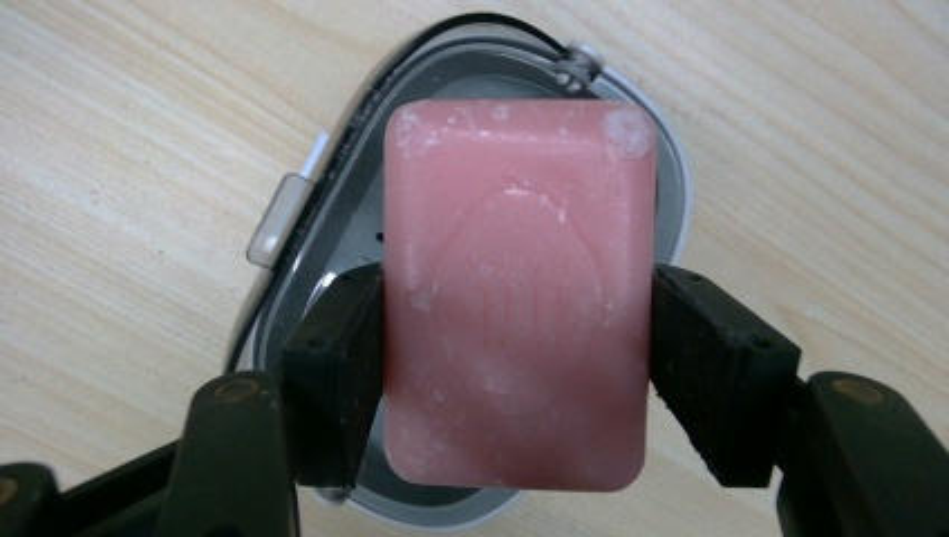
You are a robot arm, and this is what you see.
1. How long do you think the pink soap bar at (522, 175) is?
6.6 cm
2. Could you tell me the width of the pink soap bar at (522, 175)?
4.6 cm
